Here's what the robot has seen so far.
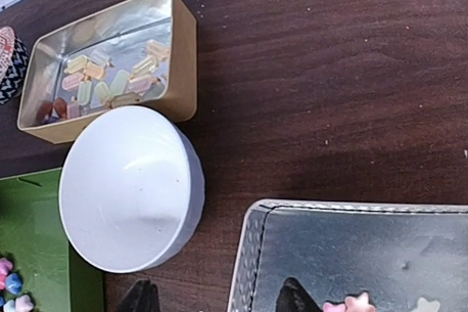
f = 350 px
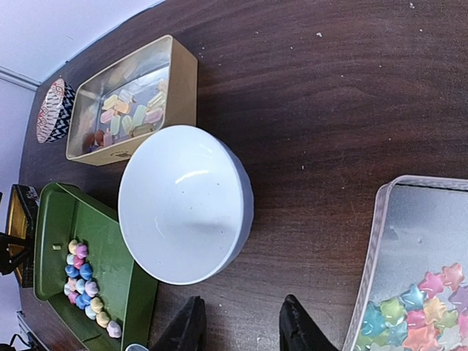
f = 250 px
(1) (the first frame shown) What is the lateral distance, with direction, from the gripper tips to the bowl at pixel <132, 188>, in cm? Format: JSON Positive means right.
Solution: {"right_cm": -6.8}
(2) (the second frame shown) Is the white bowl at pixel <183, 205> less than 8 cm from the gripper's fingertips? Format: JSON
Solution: {"result": false}
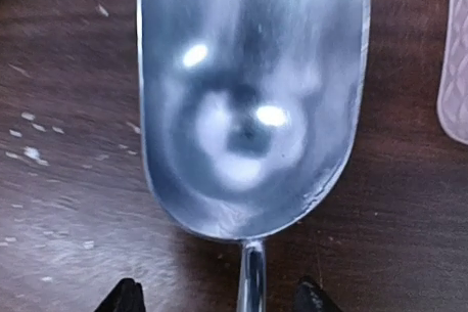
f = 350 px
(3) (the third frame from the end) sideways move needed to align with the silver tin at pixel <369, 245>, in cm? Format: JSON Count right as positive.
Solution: {"right_cm": 10.6}
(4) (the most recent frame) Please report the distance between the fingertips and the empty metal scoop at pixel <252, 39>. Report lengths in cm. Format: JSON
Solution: {"result_cm": 8.1}
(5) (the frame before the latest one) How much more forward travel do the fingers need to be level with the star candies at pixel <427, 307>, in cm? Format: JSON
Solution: {"result_cm": 1.9}
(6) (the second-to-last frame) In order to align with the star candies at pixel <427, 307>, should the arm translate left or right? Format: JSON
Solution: {"result": "right"}
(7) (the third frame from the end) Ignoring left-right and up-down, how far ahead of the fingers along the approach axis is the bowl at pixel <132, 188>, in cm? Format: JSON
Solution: {"result_cm": 16.7}
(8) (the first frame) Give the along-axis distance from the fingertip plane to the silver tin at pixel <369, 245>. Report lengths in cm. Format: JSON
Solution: {"result_cm": 8.9}
